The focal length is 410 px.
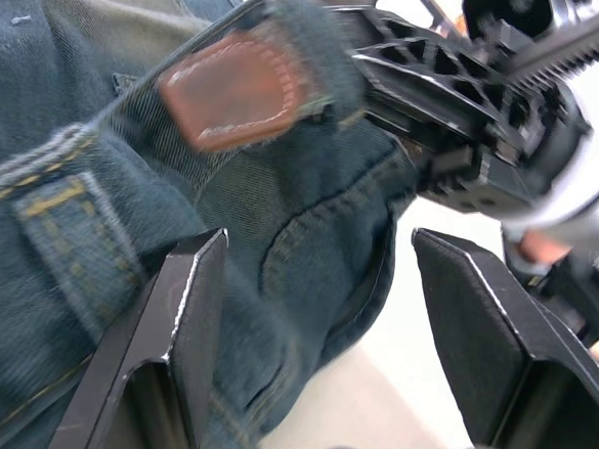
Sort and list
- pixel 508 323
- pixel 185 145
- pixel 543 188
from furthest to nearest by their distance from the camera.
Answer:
pixel 543 188, pixel 185 145, pixel 508 323

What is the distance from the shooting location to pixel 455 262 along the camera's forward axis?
79 mm

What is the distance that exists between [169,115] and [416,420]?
7.34 inches

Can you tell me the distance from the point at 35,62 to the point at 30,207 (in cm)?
6.4

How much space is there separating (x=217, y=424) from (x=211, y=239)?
0.046m

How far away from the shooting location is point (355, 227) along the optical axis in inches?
6.45

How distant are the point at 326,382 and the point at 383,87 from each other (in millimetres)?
129

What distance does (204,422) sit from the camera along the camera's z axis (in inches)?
2.87

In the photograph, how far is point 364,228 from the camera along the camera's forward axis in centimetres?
16.6

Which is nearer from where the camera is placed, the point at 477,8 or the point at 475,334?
the point at 475,334

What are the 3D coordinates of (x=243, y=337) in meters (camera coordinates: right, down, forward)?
(-0.016, 0.032, 0.115)

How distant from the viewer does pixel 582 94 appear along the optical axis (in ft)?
0.439

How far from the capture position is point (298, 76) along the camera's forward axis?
0.100 meters

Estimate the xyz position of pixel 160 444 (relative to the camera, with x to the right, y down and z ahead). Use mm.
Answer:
(-22, 35, 64)

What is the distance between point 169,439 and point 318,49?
0.295ft

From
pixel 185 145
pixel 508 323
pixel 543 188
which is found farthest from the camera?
pixel 543 188

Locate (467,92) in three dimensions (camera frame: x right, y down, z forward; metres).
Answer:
(0.051, -0.040, 0.122)

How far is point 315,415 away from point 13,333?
0.122 m

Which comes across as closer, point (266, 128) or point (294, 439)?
point (266, 128)

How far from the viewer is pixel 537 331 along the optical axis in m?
0.063

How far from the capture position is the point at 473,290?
0.071 m

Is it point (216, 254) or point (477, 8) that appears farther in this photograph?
point (477, 8)

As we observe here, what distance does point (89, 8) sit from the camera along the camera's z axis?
0.528 ft
